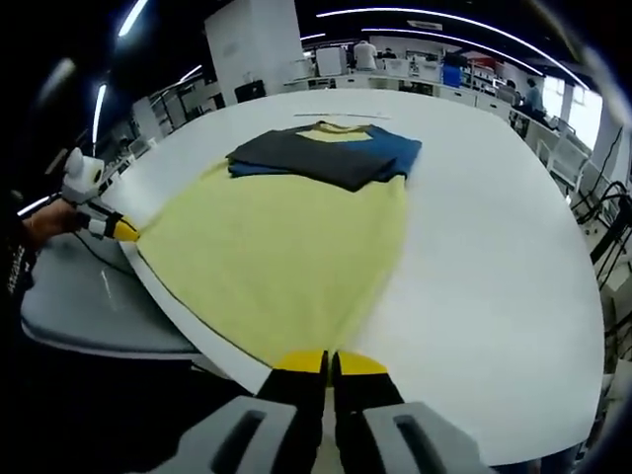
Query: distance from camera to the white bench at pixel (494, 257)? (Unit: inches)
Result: It's about 6.2 inches away.
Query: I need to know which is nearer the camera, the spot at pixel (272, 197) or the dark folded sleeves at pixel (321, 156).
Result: Closer: the spot at pixel (272, 197)
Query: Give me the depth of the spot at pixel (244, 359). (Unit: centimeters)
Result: The spot at pixel (244, 359) sits about 13.2 centimeters away.
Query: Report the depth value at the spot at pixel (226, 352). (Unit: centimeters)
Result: It's about 13.7 centimeters away.
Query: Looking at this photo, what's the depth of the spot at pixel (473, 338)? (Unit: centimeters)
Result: Maybe 11.9 centimeters.
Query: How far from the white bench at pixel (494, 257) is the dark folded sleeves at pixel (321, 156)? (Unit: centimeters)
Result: Estimated: 26.5 centimeters.
